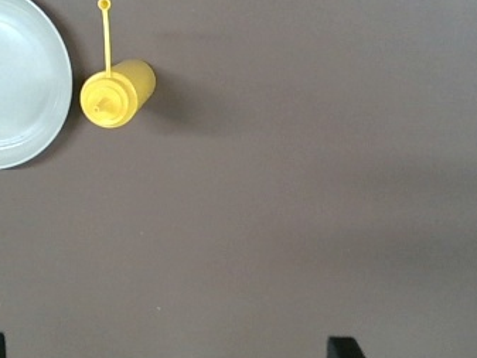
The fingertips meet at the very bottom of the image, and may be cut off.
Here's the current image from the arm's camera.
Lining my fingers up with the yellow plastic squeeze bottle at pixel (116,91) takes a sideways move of 0.059 m left.
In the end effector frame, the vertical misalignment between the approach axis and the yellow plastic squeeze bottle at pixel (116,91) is 0.074 m up.
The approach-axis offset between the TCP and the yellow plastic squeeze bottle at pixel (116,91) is 0.287 m.
